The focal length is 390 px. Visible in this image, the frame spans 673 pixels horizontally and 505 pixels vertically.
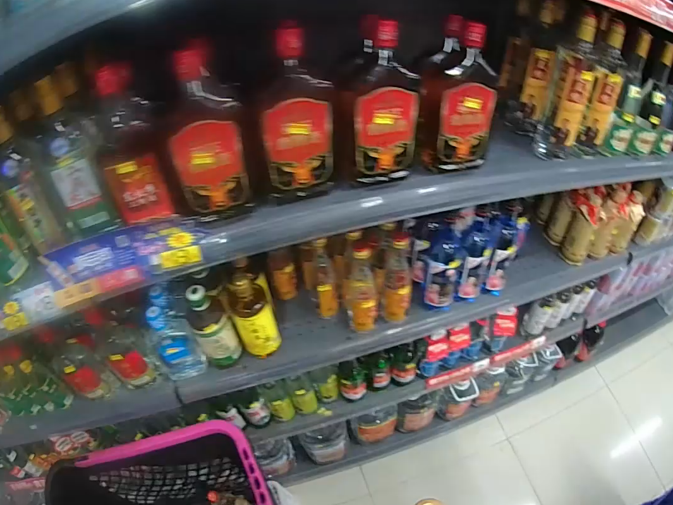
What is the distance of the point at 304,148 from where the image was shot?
45.8cm

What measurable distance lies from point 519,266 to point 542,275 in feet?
0.218

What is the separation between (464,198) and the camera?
0.569 m

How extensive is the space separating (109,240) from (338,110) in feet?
1.049

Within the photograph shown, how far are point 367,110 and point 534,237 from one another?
28.14 inches

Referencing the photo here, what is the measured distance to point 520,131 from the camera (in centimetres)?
65.3

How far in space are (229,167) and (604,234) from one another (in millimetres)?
871

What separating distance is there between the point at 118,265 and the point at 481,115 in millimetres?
518

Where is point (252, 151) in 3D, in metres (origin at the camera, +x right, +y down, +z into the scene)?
(-0.101, -0.120, 0.443)

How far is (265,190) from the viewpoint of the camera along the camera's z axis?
483 millimetres

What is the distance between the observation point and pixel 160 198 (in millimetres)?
444

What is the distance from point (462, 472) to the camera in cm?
125.6

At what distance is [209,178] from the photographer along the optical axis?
438mm

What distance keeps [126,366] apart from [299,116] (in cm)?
51.6

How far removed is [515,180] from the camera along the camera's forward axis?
573mm

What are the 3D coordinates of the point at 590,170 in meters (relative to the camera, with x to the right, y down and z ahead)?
(0.473, -0.172, 0.617)

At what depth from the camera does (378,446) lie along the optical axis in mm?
1214

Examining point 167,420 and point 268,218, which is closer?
point 268,218

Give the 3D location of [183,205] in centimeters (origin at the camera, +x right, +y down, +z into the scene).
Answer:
(-18.9, -6.1, 45.3)
